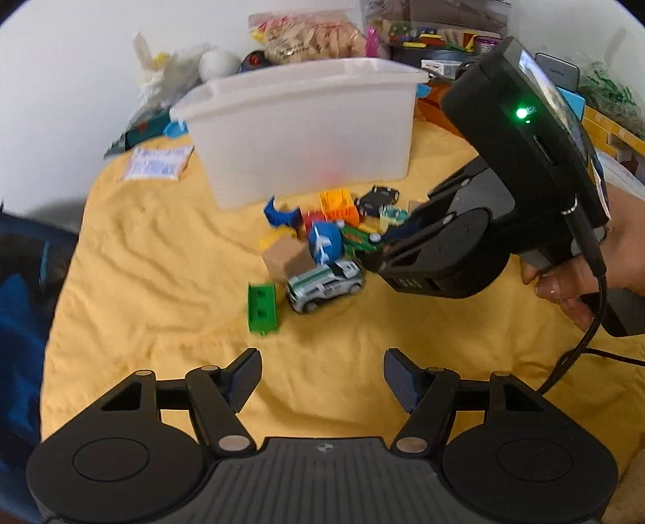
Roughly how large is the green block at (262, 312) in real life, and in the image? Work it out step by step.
Real size: about 4.3 cm
Endpoints: (260, 284), (264, 335)
Apparent size = sqrt((264 - 260)^2 + (335 - 284)^2) = 51 px
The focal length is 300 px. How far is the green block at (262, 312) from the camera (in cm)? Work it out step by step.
Distance = focal length * real size / apparent size = 300 * 4.3 / 51 = 25.3 cm
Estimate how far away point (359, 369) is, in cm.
20.9
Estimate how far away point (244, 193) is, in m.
0.342
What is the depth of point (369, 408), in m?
0.189
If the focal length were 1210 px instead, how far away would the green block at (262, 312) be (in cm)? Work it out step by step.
Distance = focal length * real size / apparent size = 1210 * 4.3 / 51 = 102.0 cm
